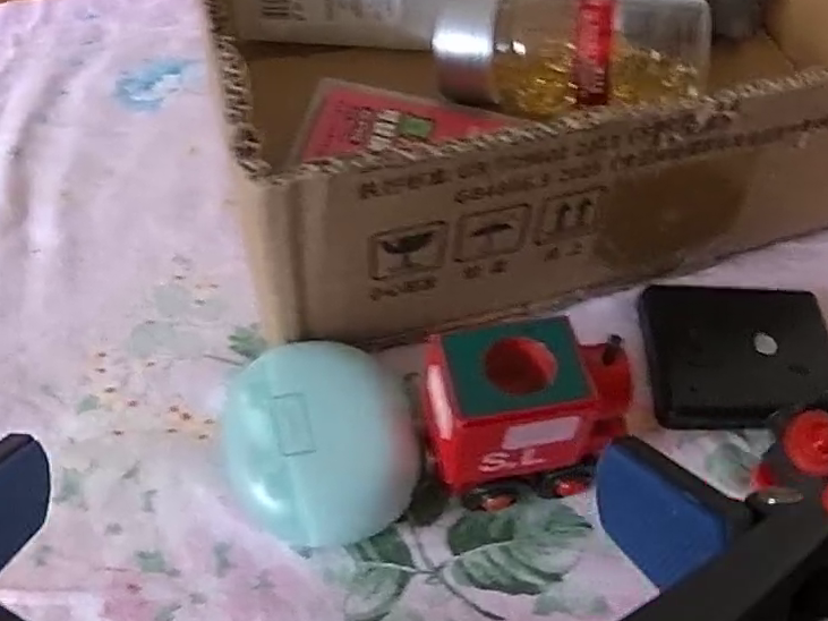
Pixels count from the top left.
Which way would you flick the flat black square, right or left from the camera's view, to widen its gap to the red toy train?
right

To slide the flat black square horizontally in the image until it touches the red toy train, which way does the flat black square move, right or left?
left

To remove the part of the cardboard box at (626, 207) from the shot by discarding one half, left or right, which half goes?
right

